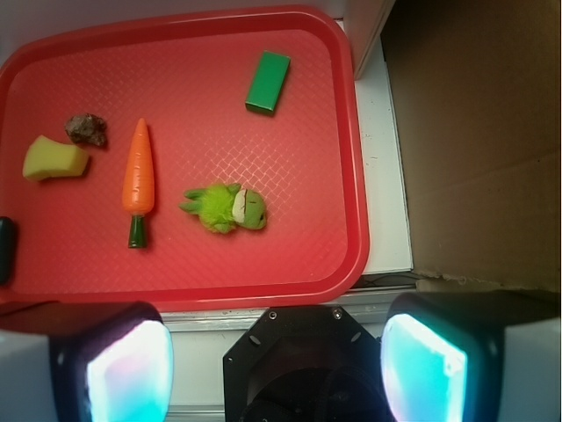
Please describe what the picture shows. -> A red tray holds several small objects, including a toy carrot, a green block, a yellow piece, a brown lump and a green plush-like figure, with two glowing gripper fingers visible at the bottom edge.
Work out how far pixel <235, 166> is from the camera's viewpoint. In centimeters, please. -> 27.5cm.
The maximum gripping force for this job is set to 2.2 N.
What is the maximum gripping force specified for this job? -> The maximum gripping force is 2.2 N.
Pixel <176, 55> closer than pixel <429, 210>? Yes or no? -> No.
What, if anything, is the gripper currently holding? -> Nothing
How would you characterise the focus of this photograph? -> Mostly clear, slightly soft
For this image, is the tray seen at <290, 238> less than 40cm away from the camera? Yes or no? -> Yes.
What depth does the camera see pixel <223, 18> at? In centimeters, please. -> 27.2cm.
